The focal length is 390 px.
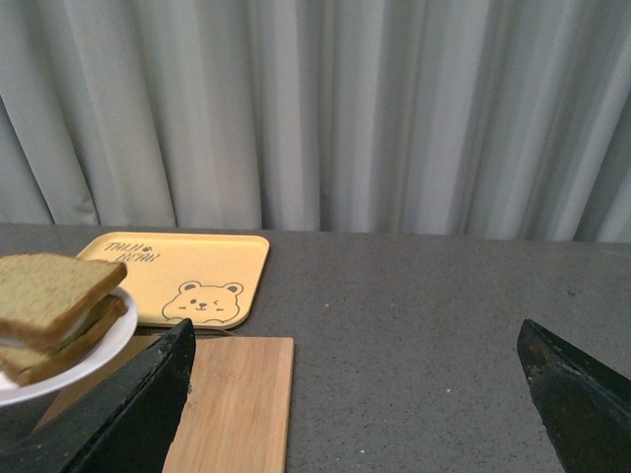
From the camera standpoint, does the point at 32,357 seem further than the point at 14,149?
No

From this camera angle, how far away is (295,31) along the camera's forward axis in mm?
568

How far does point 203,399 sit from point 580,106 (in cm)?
70.1

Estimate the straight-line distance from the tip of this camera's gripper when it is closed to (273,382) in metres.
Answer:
0.347

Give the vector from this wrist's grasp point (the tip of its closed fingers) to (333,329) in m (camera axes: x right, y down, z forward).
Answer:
(0.015, 0.092, 0.409)

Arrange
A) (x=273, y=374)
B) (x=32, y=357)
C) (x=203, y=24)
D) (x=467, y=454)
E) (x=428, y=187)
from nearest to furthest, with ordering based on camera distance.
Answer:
1. (x=32, y=357)
2. (x=467, y=454)
3. (x=273, y=374)
4. (x=203, y=24)
5. (x=428, y=187)

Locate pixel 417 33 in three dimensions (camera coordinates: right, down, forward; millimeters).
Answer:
(156, -318, 597)

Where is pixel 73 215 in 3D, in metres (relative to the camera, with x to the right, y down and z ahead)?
(-0.465, -0.050, 0.747)

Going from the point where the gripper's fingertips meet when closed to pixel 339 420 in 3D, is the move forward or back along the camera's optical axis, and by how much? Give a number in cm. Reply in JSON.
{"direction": "forward", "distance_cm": 29.4}

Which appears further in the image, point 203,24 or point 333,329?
point 203,24

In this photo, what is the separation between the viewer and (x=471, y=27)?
56.2cm

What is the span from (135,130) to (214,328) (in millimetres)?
368

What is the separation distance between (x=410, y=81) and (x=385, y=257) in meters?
0.292

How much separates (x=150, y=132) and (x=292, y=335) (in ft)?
1.390

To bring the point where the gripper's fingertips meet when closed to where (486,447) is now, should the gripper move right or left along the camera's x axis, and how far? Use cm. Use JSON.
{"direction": "right", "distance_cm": 15.4}

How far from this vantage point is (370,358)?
1.532 feet

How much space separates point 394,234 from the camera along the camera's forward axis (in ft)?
2.434

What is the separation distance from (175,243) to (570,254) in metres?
0.689

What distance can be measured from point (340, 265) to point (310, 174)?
0.171 m

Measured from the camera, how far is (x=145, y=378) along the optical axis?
3.00 inches

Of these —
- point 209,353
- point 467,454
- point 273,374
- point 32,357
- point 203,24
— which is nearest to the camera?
point 32,357

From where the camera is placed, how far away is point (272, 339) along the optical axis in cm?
47.4

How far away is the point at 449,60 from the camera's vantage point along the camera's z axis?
23.51 inches

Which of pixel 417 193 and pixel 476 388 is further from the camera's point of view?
pixel 417 193

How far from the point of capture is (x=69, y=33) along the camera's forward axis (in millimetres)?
578

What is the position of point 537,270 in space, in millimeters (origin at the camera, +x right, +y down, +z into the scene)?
(358, 47, 629)

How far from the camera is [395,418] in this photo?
0.397m
